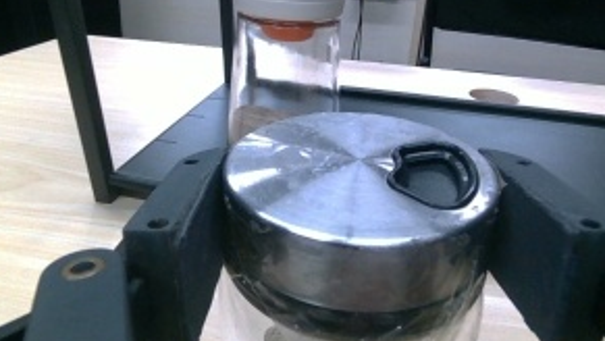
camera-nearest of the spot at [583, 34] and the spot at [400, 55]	The spot at [583, 34]
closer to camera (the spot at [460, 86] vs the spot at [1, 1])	The spot at [460, 86]
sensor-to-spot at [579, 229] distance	6.9 centimetres
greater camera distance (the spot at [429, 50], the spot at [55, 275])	The spot at [429, 50]
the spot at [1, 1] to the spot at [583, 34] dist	166.8 centimetres
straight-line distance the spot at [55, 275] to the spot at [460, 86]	57.1 centimetres
